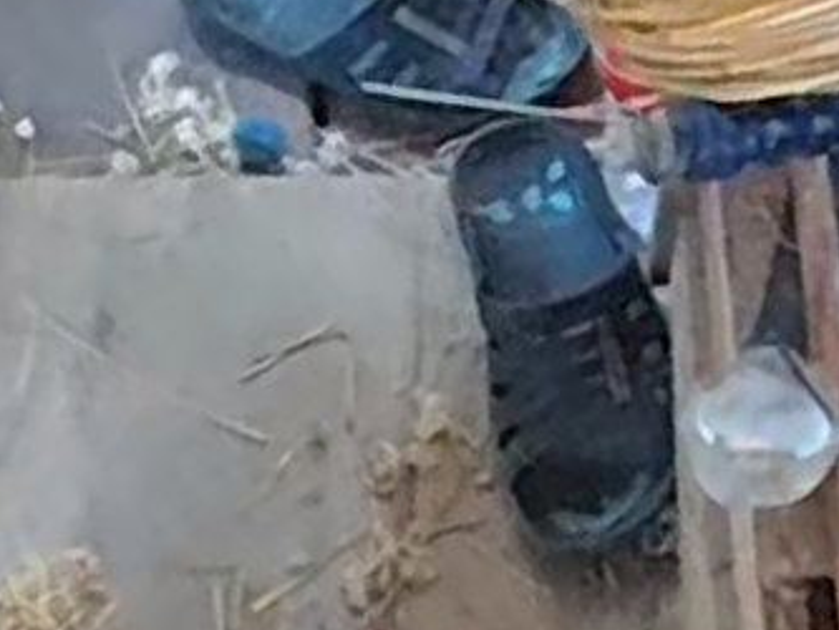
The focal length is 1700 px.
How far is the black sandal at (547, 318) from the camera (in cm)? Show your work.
Edge pixels: (533, 121), (606, 567)
Physical size: about 23.5 cm
Size in the image = sqrt((606 - 533)^2 + (567 - 121)^2) = 452 px
Distance from the camera = focal length * physical size / size in the image = 1700 * 23.5 / 452 = 88.4 cm
